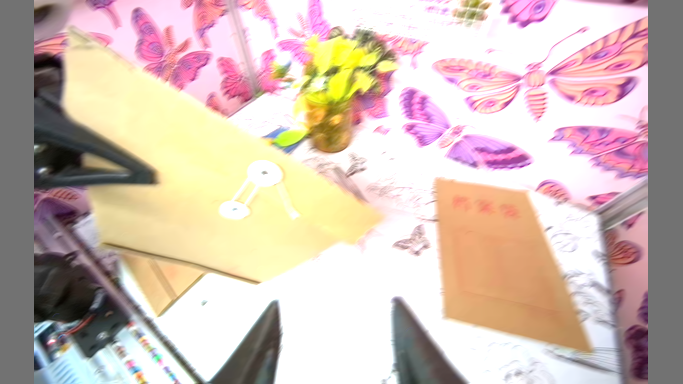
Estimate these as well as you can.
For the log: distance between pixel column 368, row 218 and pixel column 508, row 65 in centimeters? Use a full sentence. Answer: Pixel column 508, row 65 lies at a distance from pixel column 368, row 218 of about 51.4 centimeters.
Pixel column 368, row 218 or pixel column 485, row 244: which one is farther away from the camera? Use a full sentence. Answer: For pixel column 368, row 218 versus pixel column 485, row 244, the deeper object is pixel column 485, row 244.
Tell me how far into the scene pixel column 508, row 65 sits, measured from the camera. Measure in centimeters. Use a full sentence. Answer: The distance between the camera and pixel column 508, row 65 comes out to 46.9 centimeters.
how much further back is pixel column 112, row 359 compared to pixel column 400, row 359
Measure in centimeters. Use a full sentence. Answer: From the camera, pixel column 112, row 359 is more distant than pixel column 400, row 359 by 30.0 centimeters.
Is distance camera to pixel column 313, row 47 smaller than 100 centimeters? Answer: Yes.
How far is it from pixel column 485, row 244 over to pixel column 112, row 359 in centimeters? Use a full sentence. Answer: Measured in 3D, the distance from pixel column 485, row 244 to pixel column 112, row 359 is 76.1 centimeters.
